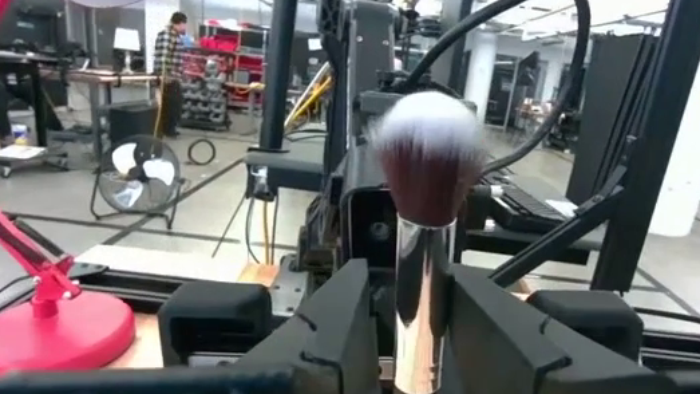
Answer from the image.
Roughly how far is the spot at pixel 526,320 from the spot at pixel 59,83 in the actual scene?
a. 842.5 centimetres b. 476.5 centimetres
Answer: b. 476.5 centimetres
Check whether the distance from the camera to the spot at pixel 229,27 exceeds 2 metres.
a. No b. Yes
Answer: b. Yes
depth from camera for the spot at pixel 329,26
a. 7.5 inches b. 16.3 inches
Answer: b. 16.3 inches
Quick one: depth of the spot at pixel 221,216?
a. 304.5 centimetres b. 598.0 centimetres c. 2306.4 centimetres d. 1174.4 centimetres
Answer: a. 304.5 centimetres
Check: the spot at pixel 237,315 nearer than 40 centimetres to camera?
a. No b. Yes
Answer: b. Yes
